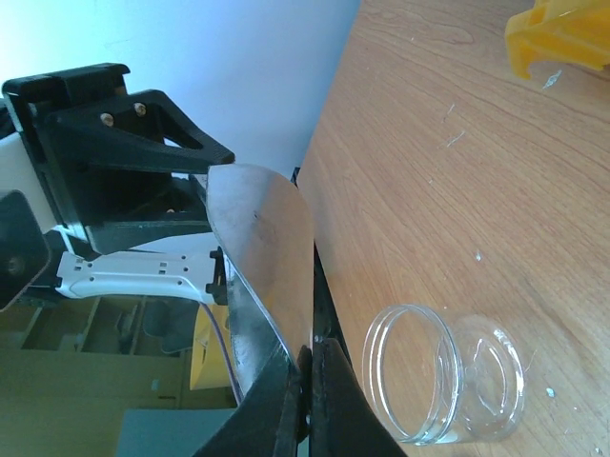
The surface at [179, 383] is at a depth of 2.953 metres.
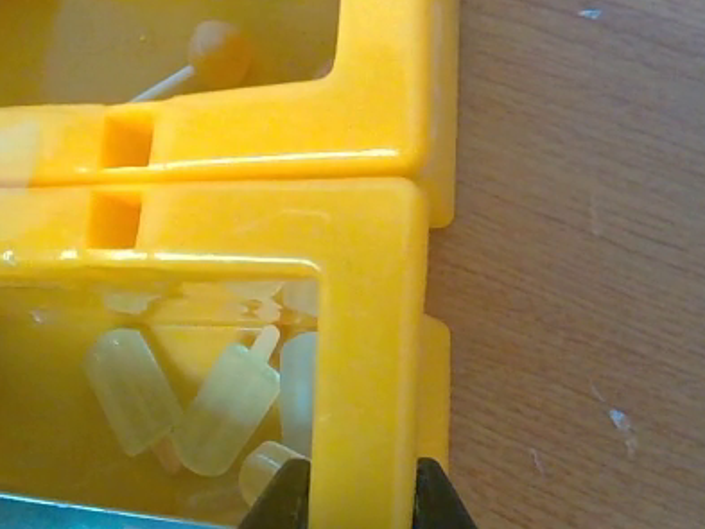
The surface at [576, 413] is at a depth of 0.134 metres.
